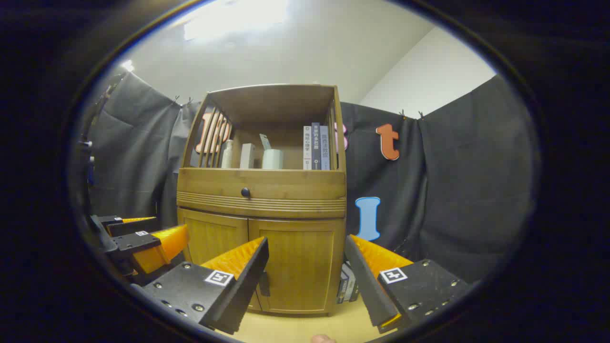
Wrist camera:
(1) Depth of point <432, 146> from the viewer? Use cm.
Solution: 72.6 centimeters
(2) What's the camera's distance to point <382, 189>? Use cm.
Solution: 83.0 centimeters
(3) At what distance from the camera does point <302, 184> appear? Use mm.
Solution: 419 millimeters
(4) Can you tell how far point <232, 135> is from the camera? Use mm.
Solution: 831 millimeters
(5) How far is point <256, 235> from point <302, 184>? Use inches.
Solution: 8.4 inches
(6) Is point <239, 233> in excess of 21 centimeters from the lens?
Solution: yes
